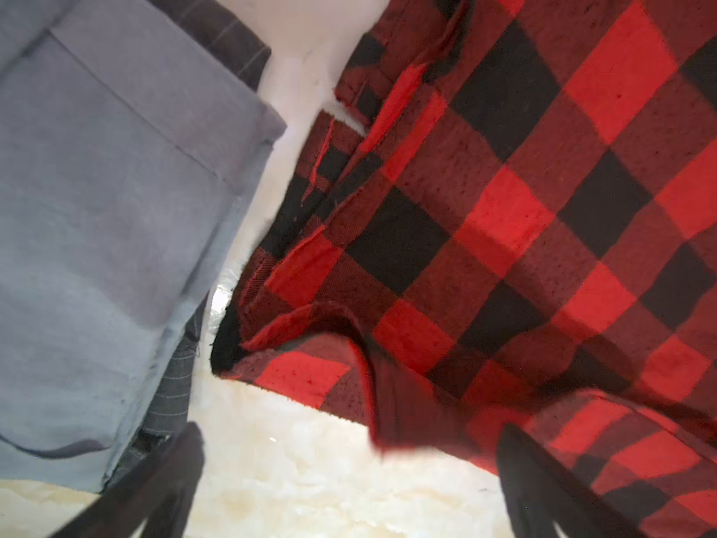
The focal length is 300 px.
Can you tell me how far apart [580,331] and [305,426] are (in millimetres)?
178

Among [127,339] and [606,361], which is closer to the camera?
[127,339]

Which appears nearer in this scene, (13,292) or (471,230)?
(13,292)

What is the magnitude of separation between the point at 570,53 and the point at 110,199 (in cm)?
18.5

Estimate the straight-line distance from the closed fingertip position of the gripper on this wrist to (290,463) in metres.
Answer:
0.140

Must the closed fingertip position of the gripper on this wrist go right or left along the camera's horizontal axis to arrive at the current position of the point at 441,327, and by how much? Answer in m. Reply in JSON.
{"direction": "right", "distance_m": 0.051}

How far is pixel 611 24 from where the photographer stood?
133 millimetres

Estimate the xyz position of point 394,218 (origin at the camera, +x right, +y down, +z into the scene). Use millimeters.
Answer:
(17, -23, 148)

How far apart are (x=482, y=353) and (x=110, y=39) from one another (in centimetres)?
20.2

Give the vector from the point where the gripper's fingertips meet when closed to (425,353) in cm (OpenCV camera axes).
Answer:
(4.3, -0.5, 8.3)

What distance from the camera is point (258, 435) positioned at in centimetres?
19.3

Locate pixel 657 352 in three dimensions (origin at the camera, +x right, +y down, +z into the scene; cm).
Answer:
(18.9, 4.9, 19.7)

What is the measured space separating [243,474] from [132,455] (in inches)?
2.86

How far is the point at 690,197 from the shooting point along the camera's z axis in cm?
16.5

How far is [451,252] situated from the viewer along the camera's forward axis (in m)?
0.158

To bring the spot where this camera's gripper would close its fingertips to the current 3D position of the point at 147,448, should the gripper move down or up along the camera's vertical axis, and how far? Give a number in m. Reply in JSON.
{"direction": "down", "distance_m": 0.044}

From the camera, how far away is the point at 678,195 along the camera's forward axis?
16.4 centimetres

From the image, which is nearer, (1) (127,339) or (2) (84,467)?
(1) (127,339)

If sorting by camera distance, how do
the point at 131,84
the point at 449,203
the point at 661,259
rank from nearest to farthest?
the point at 131,84, the point at 449,203, the point at 661,259

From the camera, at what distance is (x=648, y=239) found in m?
0.172

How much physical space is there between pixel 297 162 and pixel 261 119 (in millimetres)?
55

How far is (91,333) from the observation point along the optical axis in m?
0.104

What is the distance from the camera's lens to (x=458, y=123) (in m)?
0.138

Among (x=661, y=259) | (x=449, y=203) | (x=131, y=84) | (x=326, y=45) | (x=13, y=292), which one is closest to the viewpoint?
(x=131, y=84)

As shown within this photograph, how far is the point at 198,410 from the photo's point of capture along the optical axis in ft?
0.594

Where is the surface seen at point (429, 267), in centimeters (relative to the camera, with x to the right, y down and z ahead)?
(3.7, -0.1, 16.0)

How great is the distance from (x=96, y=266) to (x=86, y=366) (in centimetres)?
4.4
